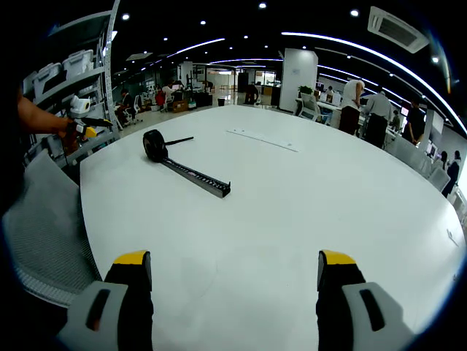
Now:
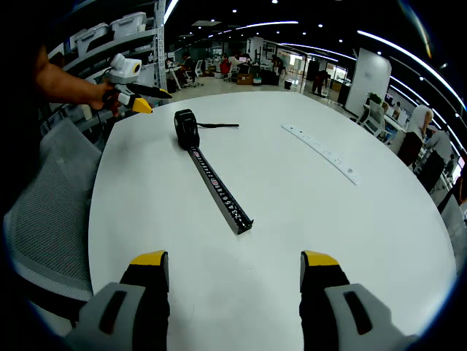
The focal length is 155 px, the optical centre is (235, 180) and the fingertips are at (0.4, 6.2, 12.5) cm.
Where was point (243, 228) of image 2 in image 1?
[225, 192]
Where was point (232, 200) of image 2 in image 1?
[209, 179]
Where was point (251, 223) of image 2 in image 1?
[229, 186]
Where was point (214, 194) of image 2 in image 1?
[194, 180]
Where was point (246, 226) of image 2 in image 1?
[227, 189]
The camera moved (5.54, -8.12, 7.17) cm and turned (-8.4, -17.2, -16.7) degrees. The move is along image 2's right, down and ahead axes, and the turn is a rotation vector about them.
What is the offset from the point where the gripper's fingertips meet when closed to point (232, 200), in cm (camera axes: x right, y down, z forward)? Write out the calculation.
Same point in image 1: (209, 179)
Lens distortion: small
With the camera's turn undone = (209, 179) rotated by (8.4, 17.2, 16.7) degrees = (260, 156)
Shift in y = 156 − 200 = -44 px
Pixels from centre = 156 − 180 = -24 px
Depth = (focal length × move down − pixels from centre × move ahead) ÷ shift = (155 × (-8.12) − (-24) × 7.17) ÷ (-44) = (-1258.6 − (-172.08)) ÷ (-44) = -1086.52 ÷ (-44) = 24.7 cm
Right of the camera ≈ -0.6 cm
Down from the camera ≈ 3.3 cm
From the fingertips = (right, down, depth) − fingertips = (-0.6, 3.3, 24.7) − (0.4, 6.2, 12.5) = (-1.0, -2.9, 12.2) cm
Would the fingertips close on that exact spot? no
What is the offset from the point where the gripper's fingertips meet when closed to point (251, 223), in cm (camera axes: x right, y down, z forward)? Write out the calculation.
Same point in image 1: (229, 186)
Lens distortion: small
With the camera's turn undone = (229, 186) rotated by (8.4, 17.2, 16.7) degrees = (278, 168)
Shift in y = 168 − 223 = -55 px
Pixels from centre = 168 − 180 = -12 px
Depth = (focal length × move down − pixels from centre × move ahead) ÷ shift = (155 × (-8.12) − (-12) × 7.17) ÷ (-55) = (-1258.6 − (-86.04)) ÷ (-55) = -1172.56 ÷ (-55) = 21.3 cm
Right of the camera ≈ 2.2 cm
Down from the camera ≈ 6.1 cm
From the fingertips = (right, down, depth) − fingertips = (2.2, 6.1, 21.3) − (0.4, 6.2, 12.5) = (1.8, -0.1, 8.8) cm
Would the fingertips close on that exact spot? no
